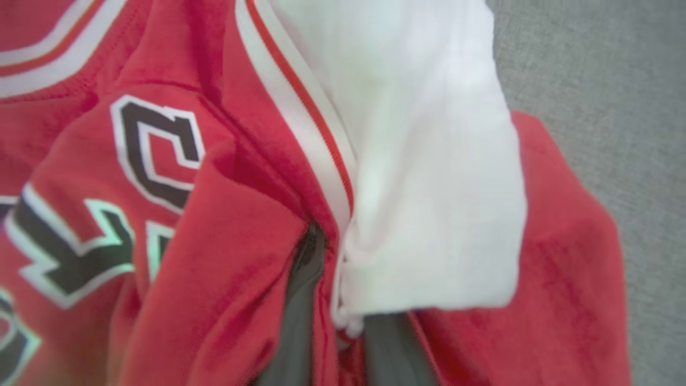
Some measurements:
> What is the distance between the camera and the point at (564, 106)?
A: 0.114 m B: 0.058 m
A
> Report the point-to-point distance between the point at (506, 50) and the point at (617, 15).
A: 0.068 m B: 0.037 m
A
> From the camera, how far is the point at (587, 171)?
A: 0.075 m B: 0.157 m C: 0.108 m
C
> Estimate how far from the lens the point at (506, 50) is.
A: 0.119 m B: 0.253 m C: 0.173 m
A
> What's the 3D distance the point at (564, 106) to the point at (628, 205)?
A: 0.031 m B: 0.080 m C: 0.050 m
C
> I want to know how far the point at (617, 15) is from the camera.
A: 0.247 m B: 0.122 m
B
